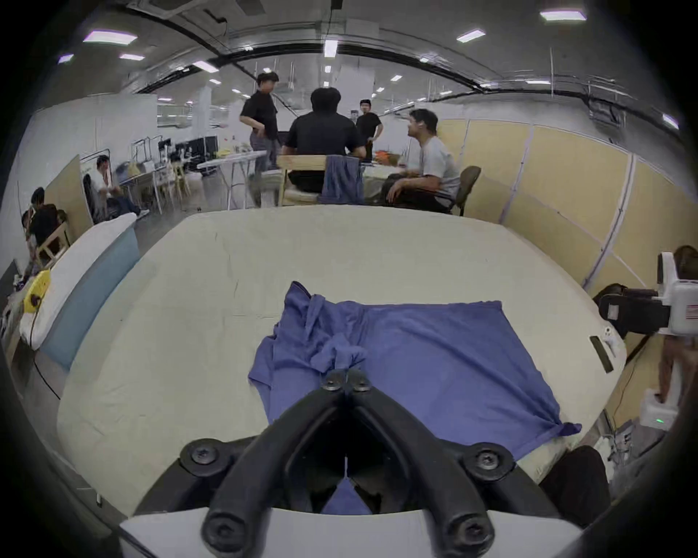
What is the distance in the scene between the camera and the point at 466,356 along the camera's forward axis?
1.162 ft

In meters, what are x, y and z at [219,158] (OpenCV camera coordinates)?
(-1.067, -0.999, 1.284)

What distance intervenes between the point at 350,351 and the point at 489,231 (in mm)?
1082

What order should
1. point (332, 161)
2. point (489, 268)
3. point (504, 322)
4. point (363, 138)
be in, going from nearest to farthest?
point (504, 322) → point (489, 268) → point (332, 161) → point (363, 138)

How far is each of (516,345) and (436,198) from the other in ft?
4.04

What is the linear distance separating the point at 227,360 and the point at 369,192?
1.92 m

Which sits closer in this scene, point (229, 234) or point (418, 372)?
point (418, 372)

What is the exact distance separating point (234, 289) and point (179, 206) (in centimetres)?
356.3

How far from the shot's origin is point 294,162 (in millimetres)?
1087

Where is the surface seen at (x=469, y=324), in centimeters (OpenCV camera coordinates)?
(27.7, 10.3, 42.1)

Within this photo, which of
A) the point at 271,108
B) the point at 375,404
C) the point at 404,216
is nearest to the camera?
the point at 375,404

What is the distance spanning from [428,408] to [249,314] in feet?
1.26

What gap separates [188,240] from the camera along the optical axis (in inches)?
24.80

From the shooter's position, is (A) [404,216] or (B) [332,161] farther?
(B) [332,161]

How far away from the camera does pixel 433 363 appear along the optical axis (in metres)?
0.34

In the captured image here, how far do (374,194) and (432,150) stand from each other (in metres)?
0.82

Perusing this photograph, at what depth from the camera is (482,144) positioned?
5.320 feet

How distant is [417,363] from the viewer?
34.4 cm

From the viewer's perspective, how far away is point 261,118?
61.76 inches

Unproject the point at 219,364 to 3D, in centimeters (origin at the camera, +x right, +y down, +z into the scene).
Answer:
(-23.2, 15.0, 30.4)

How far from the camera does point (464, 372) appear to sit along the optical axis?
329mm

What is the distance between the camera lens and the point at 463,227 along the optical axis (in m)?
0.94

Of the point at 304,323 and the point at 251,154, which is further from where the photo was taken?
the point at 251,154
